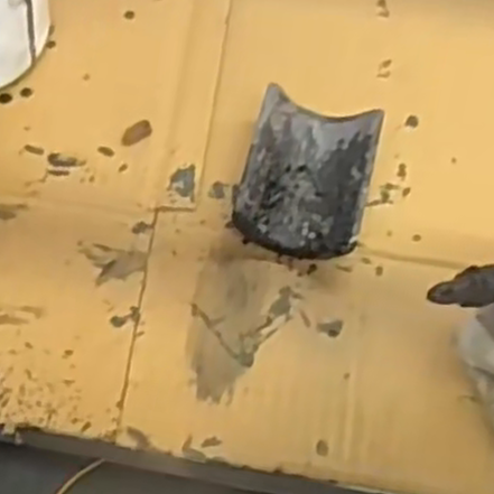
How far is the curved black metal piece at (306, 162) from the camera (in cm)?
44.8
